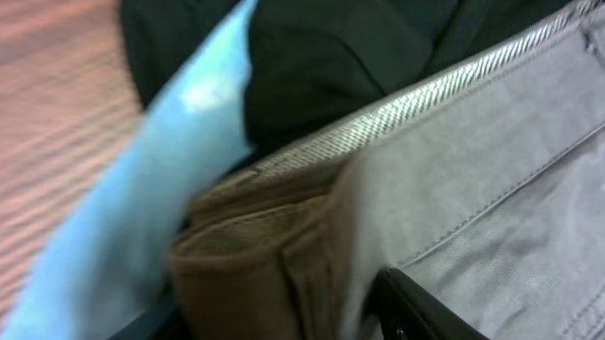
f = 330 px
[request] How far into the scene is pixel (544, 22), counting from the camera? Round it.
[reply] approx. 0.14 meters
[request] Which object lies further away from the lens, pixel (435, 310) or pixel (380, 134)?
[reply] pixel (380, 134)
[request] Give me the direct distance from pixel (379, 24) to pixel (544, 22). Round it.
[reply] approx. 0.08 meters
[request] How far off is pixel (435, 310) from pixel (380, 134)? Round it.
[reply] approx. 0.06 meters
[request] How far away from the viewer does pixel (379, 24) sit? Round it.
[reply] approx. 0.12 meters
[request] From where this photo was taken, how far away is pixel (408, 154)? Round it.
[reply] approx. 0.11 meters
